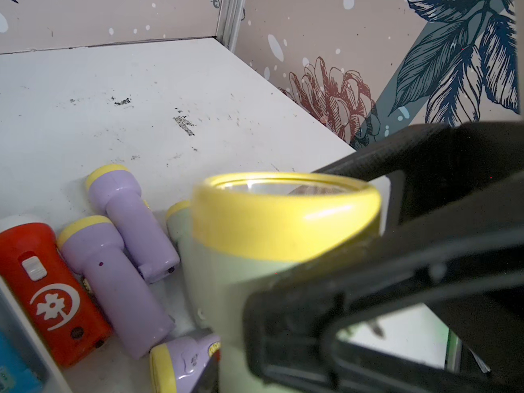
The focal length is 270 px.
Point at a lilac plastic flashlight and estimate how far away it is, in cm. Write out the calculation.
Pixel: (112, 186)
Endpoints: (97, 169), (171, 272)
Apparent span = sqrt((171 - 97)^2 + (272 - 169)^2) = 127 px
Real span: about 12.4 cm
Distance from the camera = focal length * real span / apparent span = 270 * 12.4 / 127 = 26.4 cm
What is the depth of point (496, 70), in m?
0.461
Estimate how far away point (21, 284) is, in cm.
20.1
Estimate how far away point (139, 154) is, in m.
0.362
